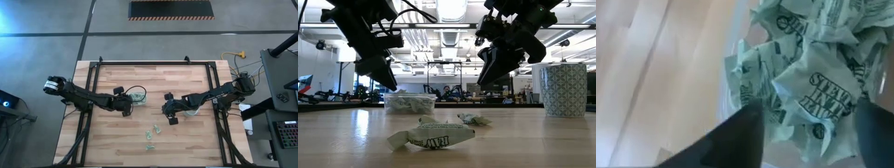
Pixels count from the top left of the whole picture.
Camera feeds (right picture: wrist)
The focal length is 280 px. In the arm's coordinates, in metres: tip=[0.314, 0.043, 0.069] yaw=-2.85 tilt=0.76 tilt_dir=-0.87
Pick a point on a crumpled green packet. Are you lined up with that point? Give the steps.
Crumpled green packet: at (821, 91)
Going straight down, the gripper lands at: (820, 117)
Offset right in the picture ≈ 0.002 m
Offset up in the picture ≈ 0.010 m
Picture right, in the arm's axes = (cos(yaw), sin(yaw)) = (cos(-2.85), sin(-2.85)) = (-0.958, -0.287)
Picture up, in the arm's axes = (-sin(yaw), cos(yaw)) = (0.287, -0.958)
Move = offset right × picture right + offset up × picture up = 0.002 × (-0.958, -0.287) + 0.010 × (0.287, -0.958) = (0.001, -0.010) m
Target = tip + move = (0.314, 0.043) + (0.001, -0.010) = (0.315, 0.033) m
Distance to move = √(0.001² + (-0.010)²) = 0.010 m
Lined up (within 0.02 m)? 0.010 < 0.02, so yes
